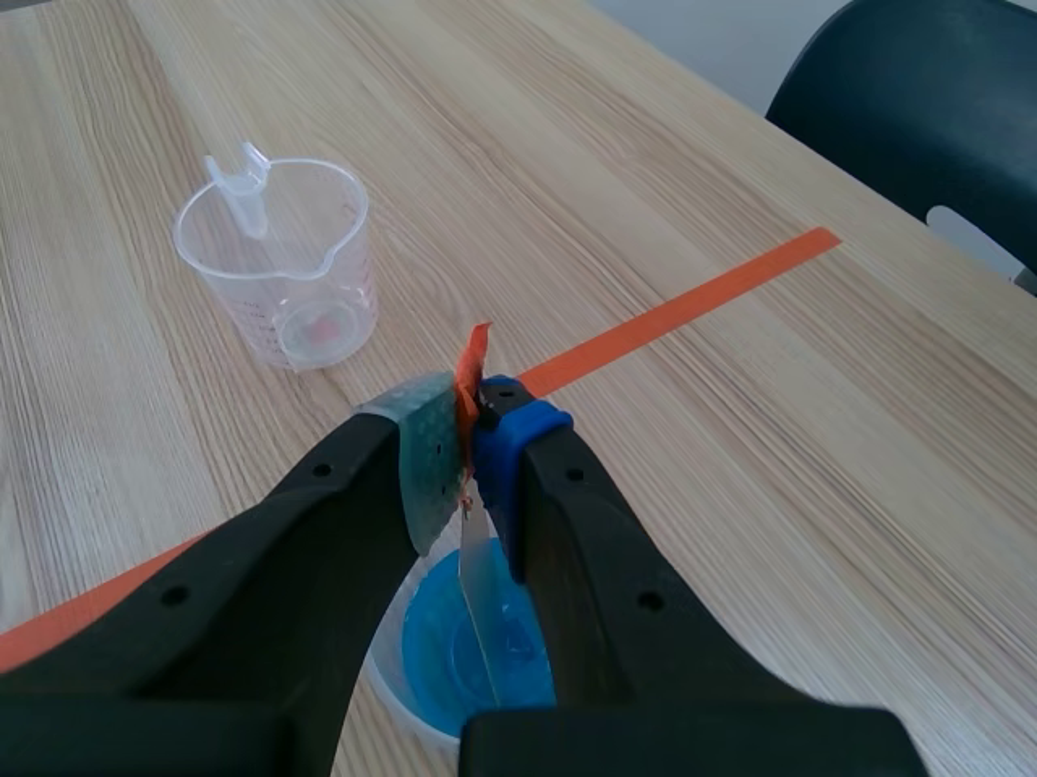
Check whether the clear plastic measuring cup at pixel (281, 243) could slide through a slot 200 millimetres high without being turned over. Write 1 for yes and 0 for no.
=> 1
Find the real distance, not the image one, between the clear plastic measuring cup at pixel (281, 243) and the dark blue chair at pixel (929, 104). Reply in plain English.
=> In the real scene, the clear plastic measuring cup at pixel (281, 243) and the dark blue chair at pixel (929, 104) are separated by 485 millimetres, point to point.
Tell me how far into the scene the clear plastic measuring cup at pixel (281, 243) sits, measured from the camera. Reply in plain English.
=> The clear plastic measuring cup at pixel (281, 243) is at a depth of 366 millimetres.
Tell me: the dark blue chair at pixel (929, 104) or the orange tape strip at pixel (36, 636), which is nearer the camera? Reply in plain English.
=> Of the dark blue chair at pixel (929, 104) and the orange tape strip at pixel (36, 636), the lower depth value goes to the orange tape strip.
